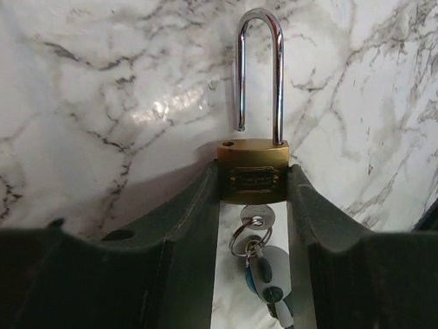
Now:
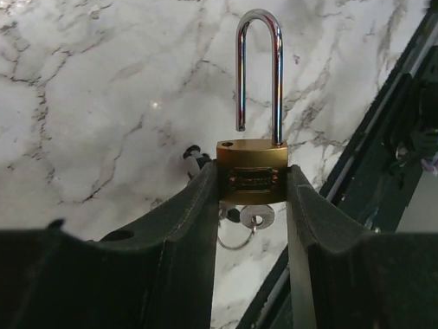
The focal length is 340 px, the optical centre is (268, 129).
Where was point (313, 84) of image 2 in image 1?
[375, 197]
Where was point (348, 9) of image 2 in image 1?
[425, 127]
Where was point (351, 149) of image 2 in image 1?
hidden
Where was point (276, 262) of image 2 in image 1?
on the gripper
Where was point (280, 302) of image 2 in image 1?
on the gripper
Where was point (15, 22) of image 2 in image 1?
[133, 76]
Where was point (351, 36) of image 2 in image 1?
[420, 154]
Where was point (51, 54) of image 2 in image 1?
[154, 120]
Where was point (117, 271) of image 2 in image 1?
on the gripper
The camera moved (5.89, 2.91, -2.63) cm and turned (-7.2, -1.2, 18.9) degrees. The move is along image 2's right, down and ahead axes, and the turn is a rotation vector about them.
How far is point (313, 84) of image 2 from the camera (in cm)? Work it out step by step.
Match in image 1: (375, 197)
Lens distortion: small
Without the rotation = (375, 197) rotated by (7.2, 1.2, -18.9) degrees = (391, 115)
Shift in x = 391 - 313 = 78 px
Pixels from centre = 391 - 268 = 123 px
Depth = (focal length · move right - pixels from centre · move ahead) / shift = (340 · 5.89 - 123 · (-2.63)) / 78 = (2002.6 - (-323.49)) / 78 = 2326.09 / 78 = 29.8 cm
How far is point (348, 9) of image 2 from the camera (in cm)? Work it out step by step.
Match in image 1: (425, 127)
Lens distortion: small
Without the rotation = (425, 127) rotated by (7.2, 1.2, -18.9) degrees = (420, 31)
Shift in x = 420 - 348 = 72 px
Pixels from centre = 420 - 268 = 152 px
Depth = (focal length · move right - pixels from centre · move ahead) / shift = (340 · 5.89 - 152 · (-2.63)) / 72 = (2002.6 - (-399.76)) / 72 = 2402.36 / 72 = 33.4 cm
